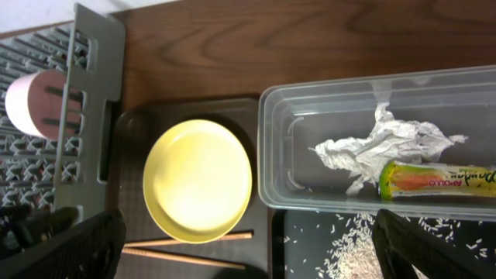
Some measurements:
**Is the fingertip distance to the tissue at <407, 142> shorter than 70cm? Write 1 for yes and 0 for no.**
1

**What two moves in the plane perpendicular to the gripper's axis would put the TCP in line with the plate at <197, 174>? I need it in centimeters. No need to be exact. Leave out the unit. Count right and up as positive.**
(-8, -15)

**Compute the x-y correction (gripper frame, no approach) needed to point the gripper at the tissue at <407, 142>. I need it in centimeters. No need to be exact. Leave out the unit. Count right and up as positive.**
(19, -6)

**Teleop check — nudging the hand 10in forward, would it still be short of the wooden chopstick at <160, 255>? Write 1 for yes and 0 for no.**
0

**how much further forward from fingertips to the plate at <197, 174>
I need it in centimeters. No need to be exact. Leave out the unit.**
27

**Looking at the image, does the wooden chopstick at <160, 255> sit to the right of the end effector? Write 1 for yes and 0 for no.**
0

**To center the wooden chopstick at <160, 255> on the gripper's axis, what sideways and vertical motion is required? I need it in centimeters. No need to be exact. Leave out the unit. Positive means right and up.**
(-14, -27)

